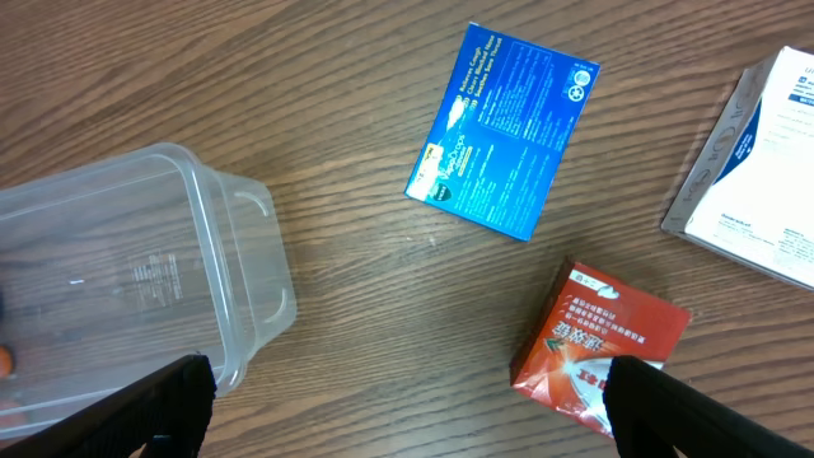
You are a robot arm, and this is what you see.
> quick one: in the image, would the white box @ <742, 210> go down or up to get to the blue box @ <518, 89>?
up
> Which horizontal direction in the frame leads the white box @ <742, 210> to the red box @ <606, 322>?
left
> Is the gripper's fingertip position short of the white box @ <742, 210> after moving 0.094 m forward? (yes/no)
yes
